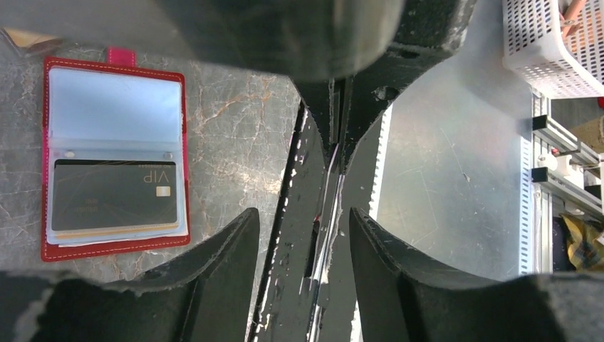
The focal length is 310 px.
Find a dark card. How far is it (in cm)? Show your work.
Location: (112, 192)
Edge pixels: (114, 161), (114, 226)
Apparent span = 226 - 161 = 65 px
True span ~ 5.2 cm
Distance from the camera = focal length * true span / apparent span = 310 * 5.2 / 65 = 24.8 cm
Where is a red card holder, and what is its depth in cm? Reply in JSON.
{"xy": [55, 253], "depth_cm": 22.6}
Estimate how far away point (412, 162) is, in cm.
43.4
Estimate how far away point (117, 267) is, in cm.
24.8
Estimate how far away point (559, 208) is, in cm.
65.9
